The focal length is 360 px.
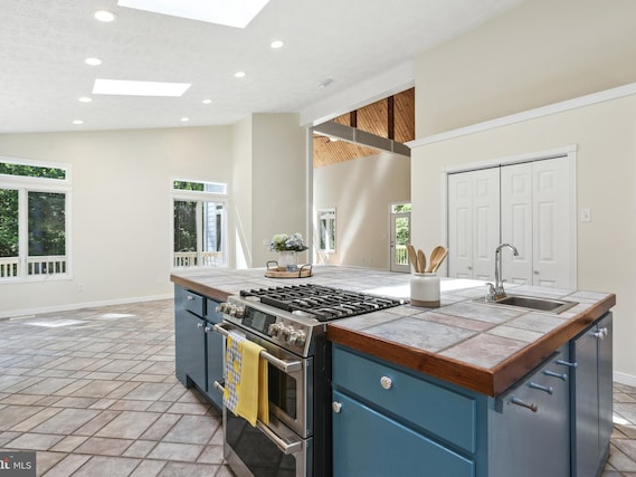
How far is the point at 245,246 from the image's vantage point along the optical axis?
22.9 feet

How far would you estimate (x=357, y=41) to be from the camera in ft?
14.0

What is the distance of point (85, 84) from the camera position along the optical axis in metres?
4.24

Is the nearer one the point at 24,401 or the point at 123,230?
the point at 24,401

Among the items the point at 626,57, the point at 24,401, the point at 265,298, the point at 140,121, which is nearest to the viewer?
the point at 265,298

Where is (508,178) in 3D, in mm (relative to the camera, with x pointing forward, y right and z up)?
(3732, 1937, 615)

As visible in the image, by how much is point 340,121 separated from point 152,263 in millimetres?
5660

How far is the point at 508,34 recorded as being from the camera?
3.99 metres

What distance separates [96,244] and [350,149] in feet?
25.1

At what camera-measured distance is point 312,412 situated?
4.43ft

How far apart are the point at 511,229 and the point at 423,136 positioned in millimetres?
1821

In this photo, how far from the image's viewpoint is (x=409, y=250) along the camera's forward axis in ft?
5.25

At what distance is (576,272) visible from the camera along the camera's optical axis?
3271mm

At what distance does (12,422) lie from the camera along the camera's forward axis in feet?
7.94

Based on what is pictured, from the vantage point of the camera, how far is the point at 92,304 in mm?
6203

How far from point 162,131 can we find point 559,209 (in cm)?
644

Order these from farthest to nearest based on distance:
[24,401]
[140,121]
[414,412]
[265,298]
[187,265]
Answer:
1. [187,265]
2. [140,121]
3. [24,401]
4. [265,298]
5. [414,412]

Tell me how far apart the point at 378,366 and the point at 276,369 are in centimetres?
52

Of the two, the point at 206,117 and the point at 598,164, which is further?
the point at 206,117

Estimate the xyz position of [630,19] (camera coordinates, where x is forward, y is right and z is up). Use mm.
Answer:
(3197, 2729, 1911)

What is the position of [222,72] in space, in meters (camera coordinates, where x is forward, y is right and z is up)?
(4.65, -1.21, 2.12)

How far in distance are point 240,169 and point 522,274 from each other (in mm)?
5310

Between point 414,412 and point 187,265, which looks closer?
point 414,412
